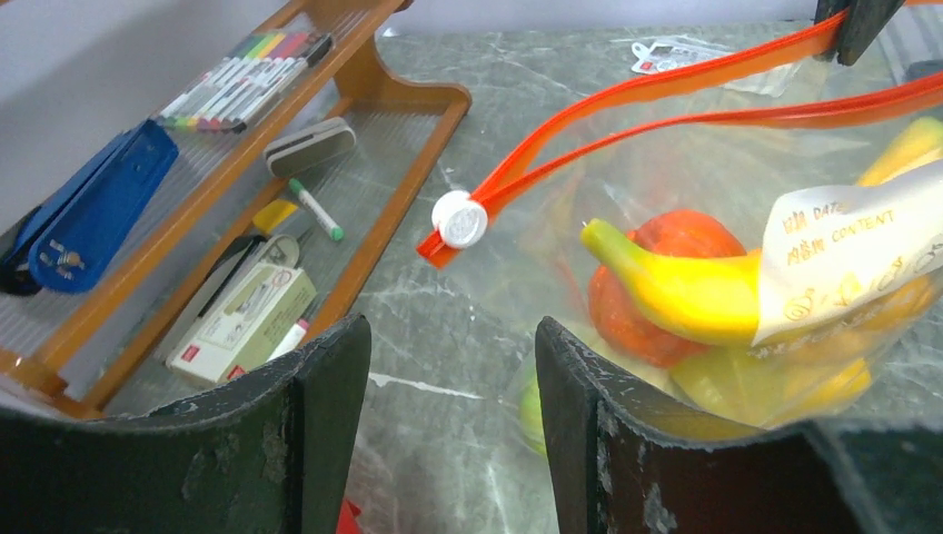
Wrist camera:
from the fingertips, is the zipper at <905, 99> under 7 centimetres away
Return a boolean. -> False
